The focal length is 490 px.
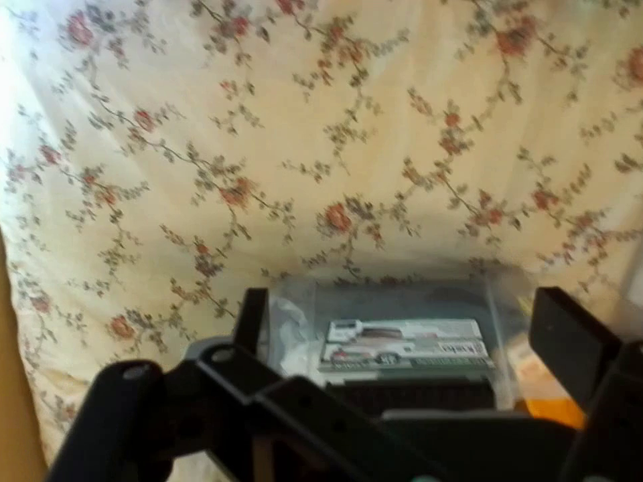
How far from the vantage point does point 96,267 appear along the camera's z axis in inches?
24.16

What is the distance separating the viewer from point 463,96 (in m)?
0.499

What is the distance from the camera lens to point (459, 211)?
1.820ft

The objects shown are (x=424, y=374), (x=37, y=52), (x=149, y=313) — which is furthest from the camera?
(x=149, y=313)

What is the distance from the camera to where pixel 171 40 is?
0.506 metres

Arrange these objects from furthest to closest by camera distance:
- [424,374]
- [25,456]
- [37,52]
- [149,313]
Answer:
[25,456]
[149,313]
[37,52]
[424,374]

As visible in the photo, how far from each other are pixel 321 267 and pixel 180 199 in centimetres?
18.5

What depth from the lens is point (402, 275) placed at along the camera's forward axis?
595 millimetres

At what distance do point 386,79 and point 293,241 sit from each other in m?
0.210

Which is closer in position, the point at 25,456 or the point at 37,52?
the point at 37,52

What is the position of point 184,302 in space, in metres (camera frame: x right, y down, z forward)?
(-0.176, 0.079, 0.628)

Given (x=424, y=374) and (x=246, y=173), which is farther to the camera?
(x=246, y=173)

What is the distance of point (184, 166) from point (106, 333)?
0.267m

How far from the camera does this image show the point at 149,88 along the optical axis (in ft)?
1.711

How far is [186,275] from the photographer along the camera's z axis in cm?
61.4

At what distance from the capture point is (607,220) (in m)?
0.537

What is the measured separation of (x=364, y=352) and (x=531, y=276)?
24.4cm

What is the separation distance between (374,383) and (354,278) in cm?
20.5

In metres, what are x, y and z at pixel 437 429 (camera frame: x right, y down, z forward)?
(0.022, 0.036, 0.094)

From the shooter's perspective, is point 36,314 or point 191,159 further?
point 36,314

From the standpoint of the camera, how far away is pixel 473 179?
53.6cm

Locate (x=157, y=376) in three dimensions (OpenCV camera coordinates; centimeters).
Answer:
(-3.6, 3.0, 10.8)

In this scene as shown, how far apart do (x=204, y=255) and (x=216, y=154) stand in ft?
0.427
